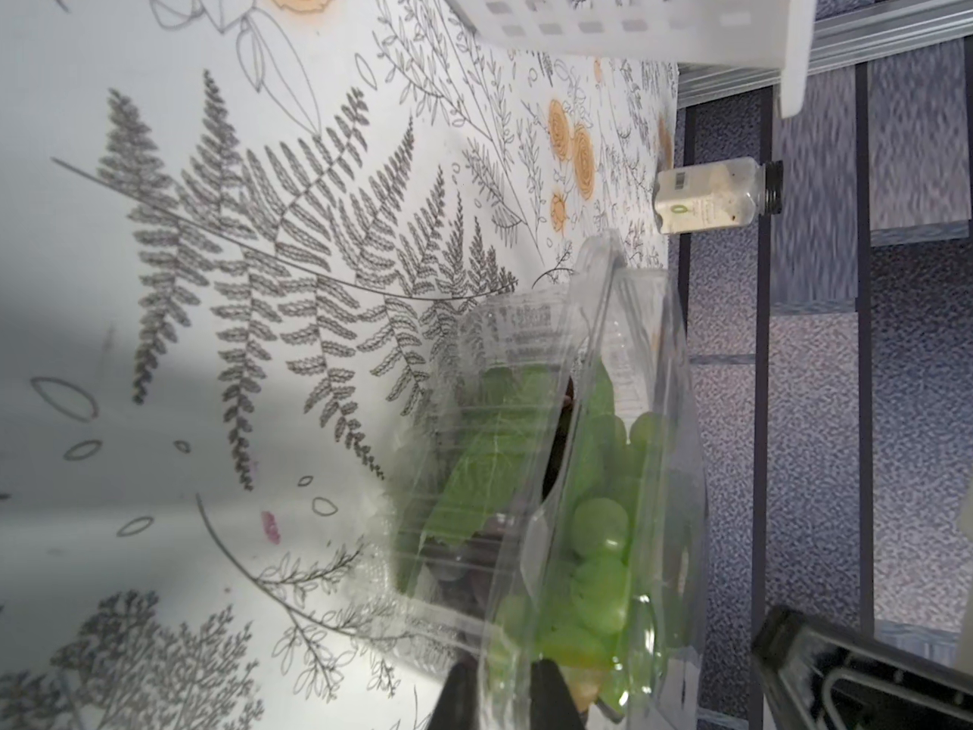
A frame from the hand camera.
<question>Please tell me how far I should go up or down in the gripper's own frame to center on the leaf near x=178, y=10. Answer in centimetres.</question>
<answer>10 up</answer>
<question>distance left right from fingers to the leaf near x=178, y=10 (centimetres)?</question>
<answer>6 left</answer>
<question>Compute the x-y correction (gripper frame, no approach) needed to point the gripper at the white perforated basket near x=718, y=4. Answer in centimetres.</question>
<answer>6 right and 11 up</answer>
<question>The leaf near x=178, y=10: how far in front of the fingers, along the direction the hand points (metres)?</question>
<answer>0.05</answer>
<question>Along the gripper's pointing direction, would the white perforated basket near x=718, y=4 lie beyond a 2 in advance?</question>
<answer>Yes.</answer>
